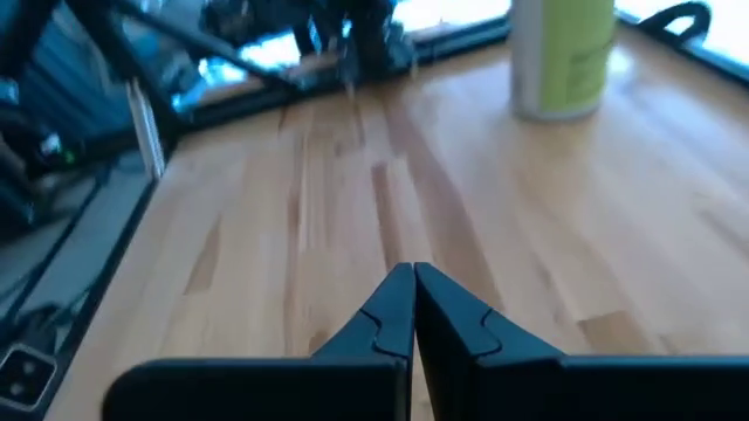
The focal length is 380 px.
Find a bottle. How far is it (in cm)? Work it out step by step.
Pixel: (563, 28)
Endpoints: (512, 60), (606, 60)
Size in pixels = 606 - 512 = 94 px
Physical size: about 9.3 cm
Distance from the camera = focal length * physical size / size in pixels = 380 * 9.3 / 94 = 37.6 cm
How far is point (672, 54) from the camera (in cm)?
47.0
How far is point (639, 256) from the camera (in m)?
0.295
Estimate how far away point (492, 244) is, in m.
0.336
